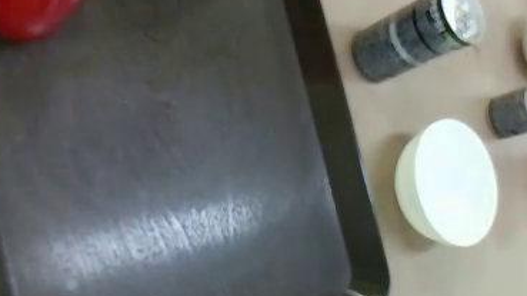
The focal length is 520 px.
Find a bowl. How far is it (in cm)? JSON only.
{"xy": [447, 192], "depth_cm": 44.6}
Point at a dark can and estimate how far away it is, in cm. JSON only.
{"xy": [444, 20], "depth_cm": 36.5}
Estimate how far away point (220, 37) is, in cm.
37.5
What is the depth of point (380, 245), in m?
0.415
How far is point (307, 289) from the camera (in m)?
0.404
